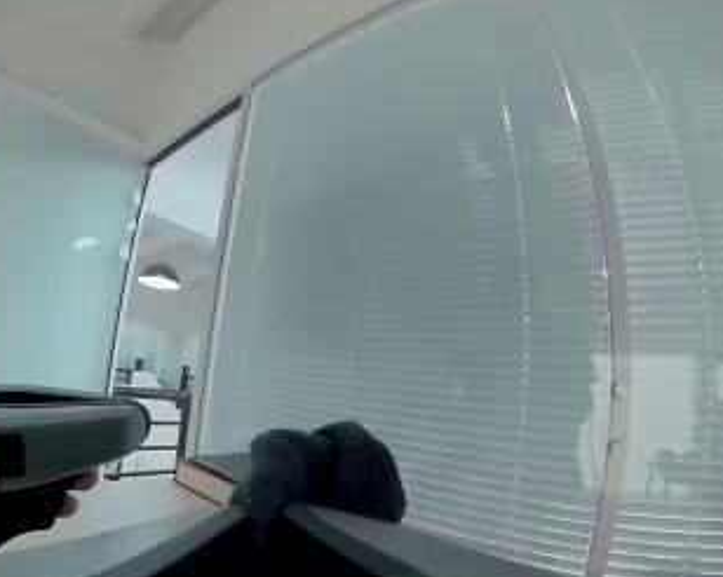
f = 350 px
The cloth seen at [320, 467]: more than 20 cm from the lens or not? No.
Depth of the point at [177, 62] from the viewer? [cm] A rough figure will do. 186 cm.
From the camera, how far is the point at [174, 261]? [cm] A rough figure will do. 213 cm.
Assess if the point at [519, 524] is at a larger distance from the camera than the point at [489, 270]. No.
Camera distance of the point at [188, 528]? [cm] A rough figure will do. 7 cm.
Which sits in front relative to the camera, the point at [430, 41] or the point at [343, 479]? The point at [343, 479].
